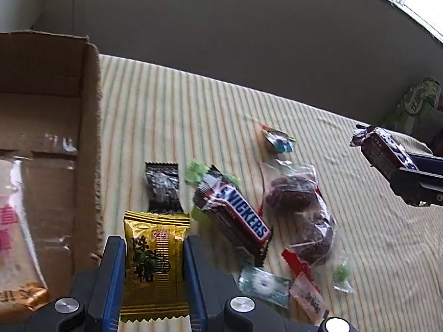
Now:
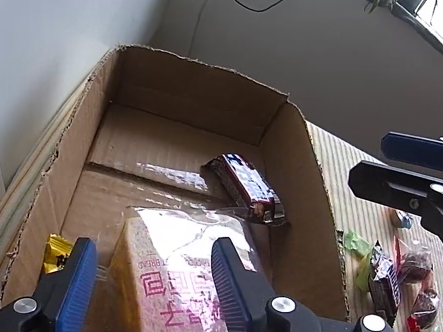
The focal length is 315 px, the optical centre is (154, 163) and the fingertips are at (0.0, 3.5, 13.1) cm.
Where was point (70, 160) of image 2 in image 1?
out of view
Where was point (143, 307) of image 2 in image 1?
out of view
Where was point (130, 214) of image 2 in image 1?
out of view
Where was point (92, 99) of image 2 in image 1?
out of view
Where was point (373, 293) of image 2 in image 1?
[221, 229]
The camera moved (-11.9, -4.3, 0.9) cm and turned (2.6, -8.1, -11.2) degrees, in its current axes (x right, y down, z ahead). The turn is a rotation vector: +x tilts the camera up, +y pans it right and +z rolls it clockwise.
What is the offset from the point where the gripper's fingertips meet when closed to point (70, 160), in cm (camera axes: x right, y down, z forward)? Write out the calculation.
In image 1: out of view, so can't triangulate
Depth by eye ≈ 18.8 cm
Right of the camera = (x - centre x) * depth / focal length = (70 - 154) * 18.8 / 315 = -5.0 cm
Down from the camera = (y - centre y) * depth / focal length = (160 - 163) * 18.8 / 315 = -0.2 cm
Offset = (right, down, depth) - fingertips = (-5.0, -0.2, 18.8) - (0.0, 3.5, 13.1) = (-5.0, -3.7, 5.7) cm
Between the fingers? no
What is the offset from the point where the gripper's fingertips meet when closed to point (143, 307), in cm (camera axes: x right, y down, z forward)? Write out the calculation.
In image 1: out of view, so can't triangulate
Depth by eye ≈ 13.4 cm
Right of the camera ≈ -0.5 cm
Down from the camera ≈ 6.6 cm
Offset = (right, down, depth) - fingertips = (-0.5, 6.6, 13.4) - (0.0, 3.5, 13.1) = (-0.5, 3.1, 0.3) cm
Between the fingers? no
